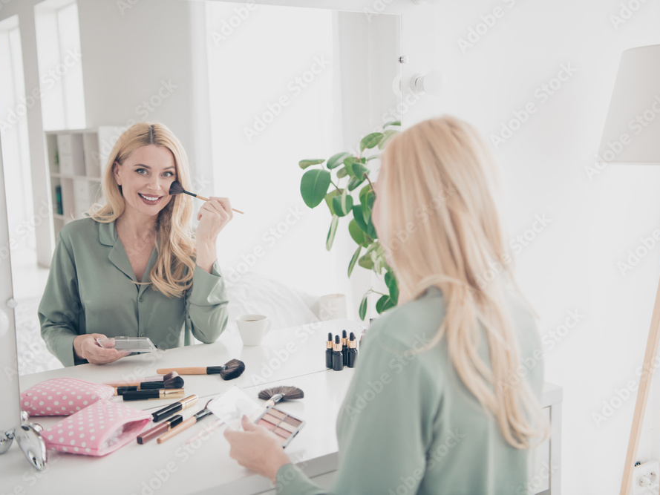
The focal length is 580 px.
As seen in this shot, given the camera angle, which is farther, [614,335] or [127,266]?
[614,335]

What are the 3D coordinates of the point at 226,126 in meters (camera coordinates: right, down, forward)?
(-0.23, -0.27, 1.27)

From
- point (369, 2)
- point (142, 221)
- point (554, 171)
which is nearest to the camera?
point (142, 221)

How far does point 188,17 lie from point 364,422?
924 mm

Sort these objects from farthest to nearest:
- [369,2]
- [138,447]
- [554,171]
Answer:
[554,171] > [369,2] > [138,447]

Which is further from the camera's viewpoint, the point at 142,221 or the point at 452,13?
the point at 452,13

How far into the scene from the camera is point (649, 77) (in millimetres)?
1583

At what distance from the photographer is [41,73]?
1071mm

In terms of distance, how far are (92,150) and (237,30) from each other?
0.41 metres

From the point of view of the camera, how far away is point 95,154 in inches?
44.6

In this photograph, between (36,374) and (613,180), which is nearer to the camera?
(36,374)

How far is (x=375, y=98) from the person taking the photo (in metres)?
1.50

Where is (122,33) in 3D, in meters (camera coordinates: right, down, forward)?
(-0.41, -0.42, 1.15)

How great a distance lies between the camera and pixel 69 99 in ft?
3.61

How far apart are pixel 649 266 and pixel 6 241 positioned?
2093 millimetres

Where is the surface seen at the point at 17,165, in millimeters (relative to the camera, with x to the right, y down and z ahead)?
(-567, -148, 1047)

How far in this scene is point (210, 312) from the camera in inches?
50.7

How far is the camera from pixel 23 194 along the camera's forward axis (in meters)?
1.06

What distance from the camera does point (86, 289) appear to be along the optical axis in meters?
1.18

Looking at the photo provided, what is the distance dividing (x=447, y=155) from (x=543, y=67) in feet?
4.10

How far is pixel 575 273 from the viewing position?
201cm

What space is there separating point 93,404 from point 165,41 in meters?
0.73

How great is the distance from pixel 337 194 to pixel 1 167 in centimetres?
71
